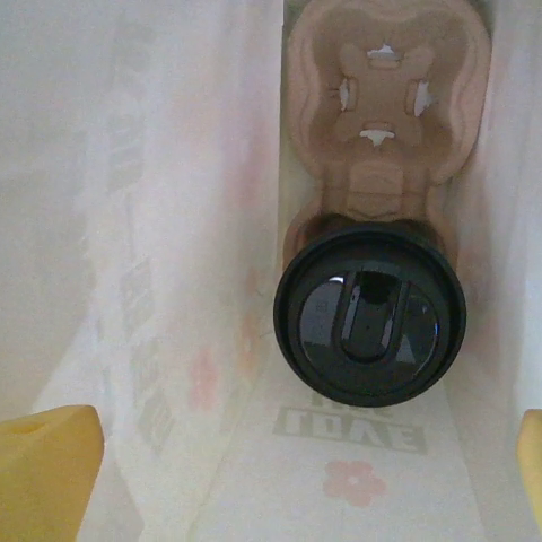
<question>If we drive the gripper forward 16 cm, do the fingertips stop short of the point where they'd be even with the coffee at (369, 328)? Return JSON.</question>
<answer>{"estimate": false}</answer>
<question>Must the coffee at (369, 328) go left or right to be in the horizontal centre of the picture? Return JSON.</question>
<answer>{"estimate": "left"}</answer>
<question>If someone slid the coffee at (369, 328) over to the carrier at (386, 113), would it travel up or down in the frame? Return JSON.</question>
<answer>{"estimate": "up"}</answer>
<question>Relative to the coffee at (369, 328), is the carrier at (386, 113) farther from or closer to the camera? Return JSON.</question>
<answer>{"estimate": "farther"}</answer>
